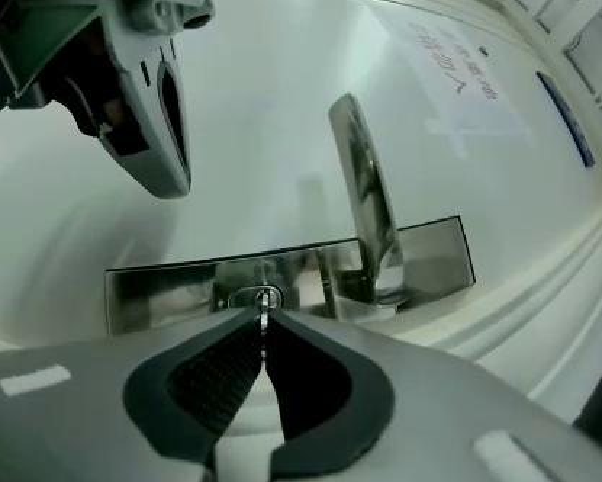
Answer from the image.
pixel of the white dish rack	Not in the image.
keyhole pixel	x=254, y=299
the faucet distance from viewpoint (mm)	No faucet in view.
